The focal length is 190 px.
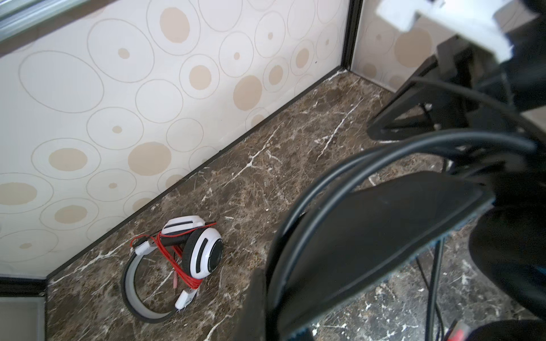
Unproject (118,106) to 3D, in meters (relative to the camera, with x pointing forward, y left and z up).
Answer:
(0.415, 0.332, 0.129)

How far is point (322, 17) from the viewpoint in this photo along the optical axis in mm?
589

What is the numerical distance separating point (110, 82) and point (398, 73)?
808 millimetres

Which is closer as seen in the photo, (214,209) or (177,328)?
(177,328)

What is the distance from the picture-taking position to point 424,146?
0.073 metres

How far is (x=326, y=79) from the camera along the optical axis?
73.4cm

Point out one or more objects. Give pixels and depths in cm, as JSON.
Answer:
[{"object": "white headset", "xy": [200, 251], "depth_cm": 38.2}]

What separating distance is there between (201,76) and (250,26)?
0.170 metres

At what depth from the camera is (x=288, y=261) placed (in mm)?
70

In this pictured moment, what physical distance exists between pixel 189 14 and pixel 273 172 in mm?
387

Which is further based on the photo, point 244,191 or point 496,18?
point 244,191

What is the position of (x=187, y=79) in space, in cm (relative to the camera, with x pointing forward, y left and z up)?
(46.8, 20.5, 20.8)

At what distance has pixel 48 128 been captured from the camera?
36.6cm

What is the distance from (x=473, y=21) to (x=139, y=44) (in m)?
0.485

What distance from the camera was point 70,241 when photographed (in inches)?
20.63

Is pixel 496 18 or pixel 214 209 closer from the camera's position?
pixel 496 18

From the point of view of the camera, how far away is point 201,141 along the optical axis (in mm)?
598

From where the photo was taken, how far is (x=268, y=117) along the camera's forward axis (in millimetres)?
687
